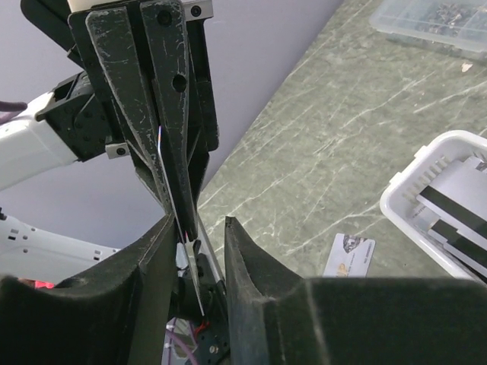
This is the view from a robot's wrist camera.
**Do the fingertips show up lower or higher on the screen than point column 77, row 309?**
Higher.

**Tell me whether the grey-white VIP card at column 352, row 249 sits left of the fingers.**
No.

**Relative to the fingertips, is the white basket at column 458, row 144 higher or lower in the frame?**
Higher.

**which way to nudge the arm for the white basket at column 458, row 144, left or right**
Right.

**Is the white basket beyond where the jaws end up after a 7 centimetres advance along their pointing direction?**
Yes.

